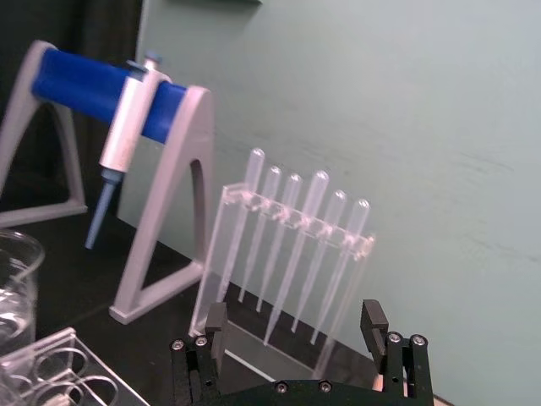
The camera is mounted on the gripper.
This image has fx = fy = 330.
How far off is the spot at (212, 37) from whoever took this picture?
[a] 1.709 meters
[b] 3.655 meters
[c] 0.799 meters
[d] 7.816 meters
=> c
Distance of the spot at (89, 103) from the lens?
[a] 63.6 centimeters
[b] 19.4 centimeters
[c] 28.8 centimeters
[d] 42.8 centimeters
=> d
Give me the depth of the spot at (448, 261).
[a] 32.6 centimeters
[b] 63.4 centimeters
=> b
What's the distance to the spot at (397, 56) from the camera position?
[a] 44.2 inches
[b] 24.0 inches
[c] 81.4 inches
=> b
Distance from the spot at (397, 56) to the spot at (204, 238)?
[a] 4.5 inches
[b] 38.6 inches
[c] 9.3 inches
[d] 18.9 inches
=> d
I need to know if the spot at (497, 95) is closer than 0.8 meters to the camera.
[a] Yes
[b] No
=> a
